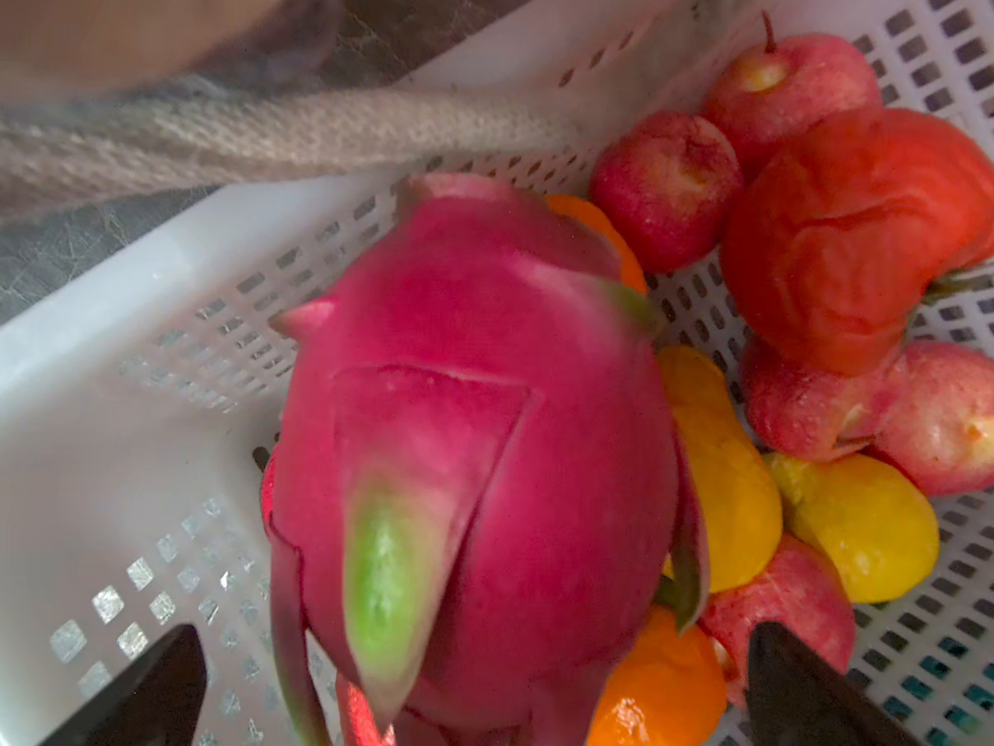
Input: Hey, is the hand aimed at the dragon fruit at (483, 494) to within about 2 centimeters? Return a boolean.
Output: False
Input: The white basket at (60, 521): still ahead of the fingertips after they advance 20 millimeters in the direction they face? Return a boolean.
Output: True
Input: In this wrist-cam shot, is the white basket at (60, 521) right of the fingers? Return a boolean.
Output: False
